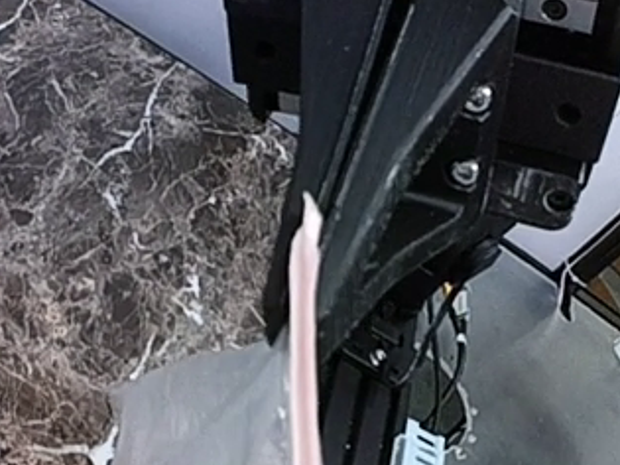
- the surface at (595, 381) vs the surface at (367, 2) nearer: the surface at (367, 2)
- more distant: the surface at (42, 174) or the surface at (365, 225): the surface at (42, 174)
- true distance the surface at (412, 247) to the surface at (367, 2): 5.2 centimetres
